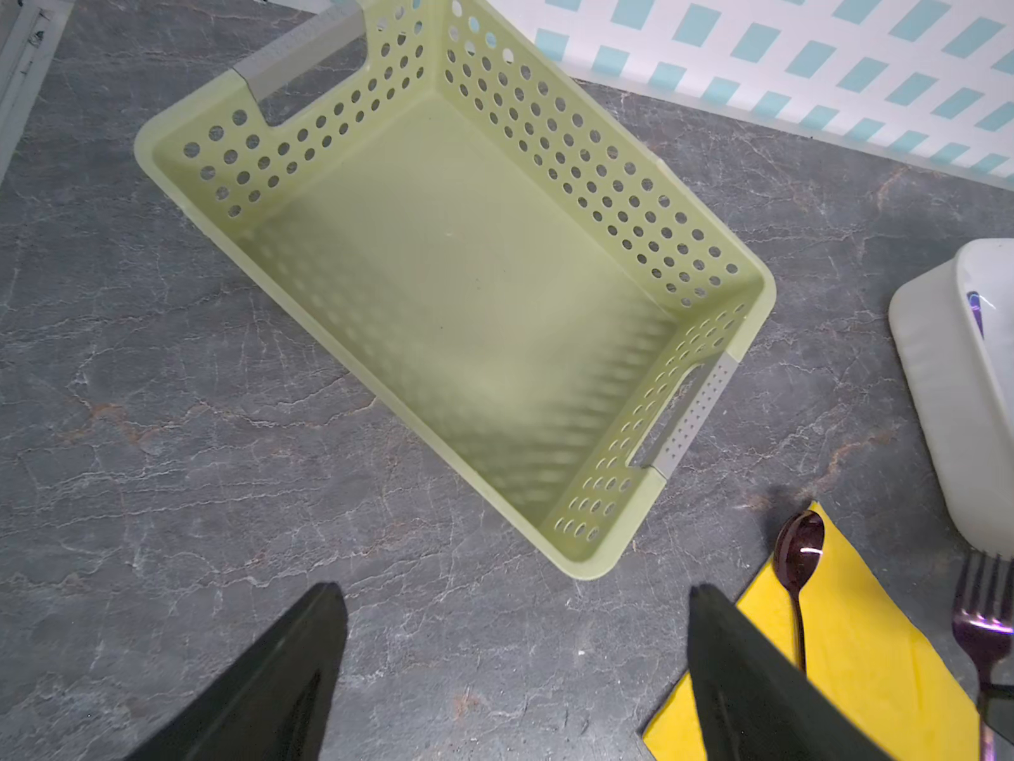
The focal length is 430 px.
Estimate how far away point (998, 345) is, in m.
0.408
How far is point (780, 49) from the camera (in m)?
0.392
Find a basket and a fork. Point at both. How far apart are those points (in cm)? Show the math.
Basket: pixel (456, 220), depth ≈ 31.3 cm
Fork: pixel (984, 632), depth ≈ 23.1 cm
Offset in the image plane ≈ 38.0 cm
Depth offset = 31.3 - 23.1 = 8.2 cm
Straight-line distance = √(offset in the image plane² + depth offset²) = √(38.0² + 8.2²) = 38.9 cm
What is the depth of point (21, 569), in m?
0.217
